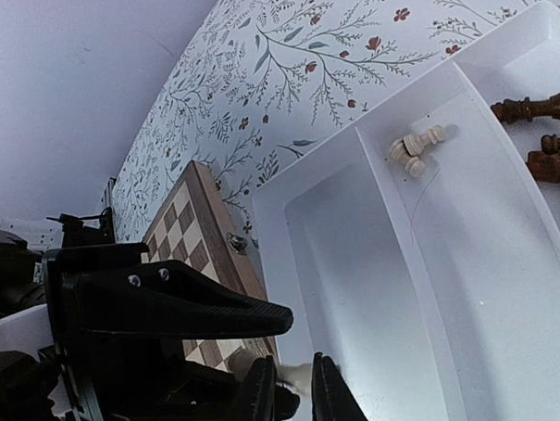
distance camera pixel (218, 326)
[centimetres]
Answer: 10.4 centimetres
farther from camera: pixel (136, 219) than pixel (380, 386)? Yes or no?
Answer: Yes
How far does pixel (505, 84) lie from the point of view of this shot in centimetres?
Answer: 16.1 centimetres
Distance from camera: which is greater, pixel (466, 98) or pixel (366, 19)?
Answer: Pixel (366, 19)
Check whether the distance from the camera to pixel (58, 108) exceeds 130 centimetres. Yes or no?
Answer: No
